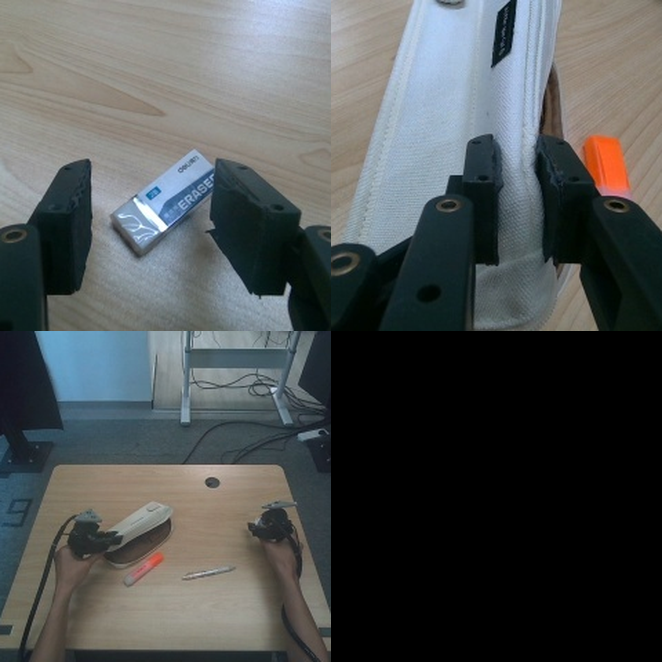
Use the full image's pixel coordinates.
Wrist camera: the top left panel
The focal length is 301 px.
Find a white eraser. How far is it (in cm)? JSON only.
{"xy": [166, 207], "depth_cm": 11.0}
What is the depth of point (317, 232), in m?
0.065
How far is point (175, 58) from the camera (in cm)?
15.9
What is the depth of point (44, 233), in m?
0.071
